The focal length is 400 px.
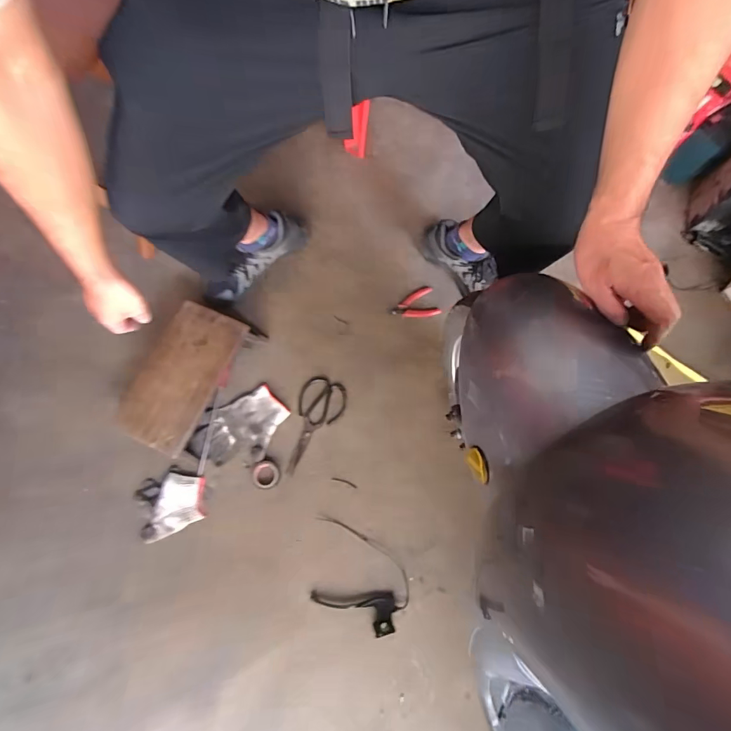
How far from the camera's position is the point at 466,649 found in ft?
2.578

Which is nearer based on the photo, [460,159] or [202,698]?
[202,698]

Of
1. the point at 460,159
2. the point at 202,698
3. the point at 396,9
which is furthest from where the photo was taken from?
the point at 460,159

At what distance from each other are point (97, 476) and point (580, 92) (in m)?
1.165

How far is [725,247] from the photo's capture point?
39.12 inches

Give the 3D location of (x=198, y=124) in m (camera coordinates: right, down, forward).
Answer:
(-0.206, -0.298, 0.492)

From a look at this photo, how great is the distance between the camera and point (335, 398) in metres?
0.915

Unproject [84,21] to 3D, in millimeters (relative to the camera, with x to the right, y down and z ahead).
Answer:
(-391, -478, 553)

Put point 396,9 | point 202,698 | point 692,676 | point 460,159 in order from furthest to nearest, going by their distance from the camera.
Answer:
point 460,159, point 202,698, point 396,9, point 692,676

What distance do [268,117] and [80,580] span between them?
0.971 meters

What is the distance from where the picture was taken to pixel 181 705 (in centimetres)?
76.4

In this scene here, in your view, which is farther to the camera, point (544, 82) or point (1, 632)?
point (1, 632)

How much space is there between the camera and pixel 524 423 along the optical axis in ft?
1.500

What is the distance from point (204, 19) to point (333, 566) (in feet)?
3.026

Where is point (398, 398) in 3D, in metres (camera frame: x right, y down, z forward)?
(0.077, 0.075, 0.916)

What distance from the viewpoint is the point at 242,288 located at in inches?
37.20

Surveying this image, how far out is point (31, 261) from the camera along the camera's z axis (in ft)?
3.882

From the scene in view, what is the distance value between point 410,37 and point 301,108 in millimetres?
196

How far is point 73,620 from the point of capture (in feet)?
2.648

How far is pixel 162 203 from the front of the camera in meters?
0.497

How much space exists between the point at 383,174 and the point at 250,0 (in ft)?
2.144

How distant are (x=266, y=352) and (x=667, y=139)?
0.787 meters
